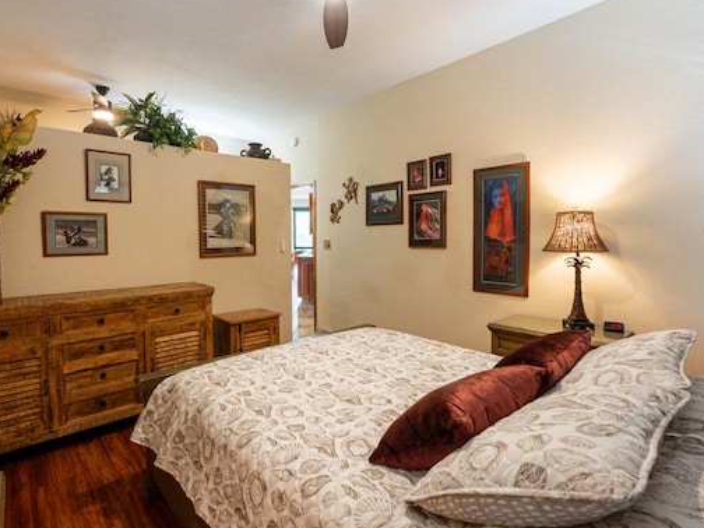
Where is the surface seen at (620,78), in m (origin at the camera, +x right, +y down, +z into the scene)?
(1.71, -1.19, 2.40)

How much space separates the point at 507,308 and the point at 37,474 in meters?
3.32

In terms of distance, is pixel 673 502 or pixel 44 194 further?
pixel 44 194

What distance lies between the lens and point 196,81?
333 centimetres

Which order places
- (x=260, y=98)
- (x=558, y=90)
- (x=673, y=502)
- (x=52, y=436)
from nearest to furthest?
(x=673, y=502)
(x=52, y=436)
(x=558, y=90)
(x=260, y=98)

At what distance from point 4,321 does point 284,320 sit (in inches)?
89.3

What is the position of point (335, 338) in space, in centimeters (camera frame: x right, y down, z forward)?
(-10, 44, 212)

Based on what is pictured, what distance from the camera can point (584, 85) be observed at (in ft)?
8.34

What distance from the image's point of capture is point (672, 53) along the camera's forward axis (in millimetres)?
2214

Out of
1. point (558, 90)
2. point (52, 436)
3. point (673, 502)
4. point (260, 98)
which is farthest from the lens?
point (260, 98)

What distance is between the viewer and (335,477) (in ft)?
3.08

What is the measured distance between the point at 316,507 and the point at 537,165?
2.76 metres

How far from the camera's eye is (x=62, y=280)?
2.50 metres

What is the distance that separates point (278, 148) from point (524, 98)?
3.53 m

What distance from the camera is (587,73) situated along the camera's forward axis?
99.5 inches

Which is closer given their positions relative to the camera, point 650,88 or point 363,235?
point 650,88

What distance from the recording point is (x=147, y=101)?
2.83 meters

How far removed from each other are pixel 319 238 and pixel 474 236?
2.21 meters

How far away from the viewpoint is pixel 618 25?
238 cm

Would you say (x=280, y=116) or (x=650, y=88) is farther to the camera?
(x=280, y=116)

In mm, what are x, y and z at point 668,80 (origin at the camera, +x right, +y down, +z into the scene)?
(1868, -1093, 2237)

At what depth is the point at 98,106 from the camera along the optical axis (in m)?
3.41

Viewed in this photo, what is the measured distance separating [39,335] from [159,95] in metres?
2.72
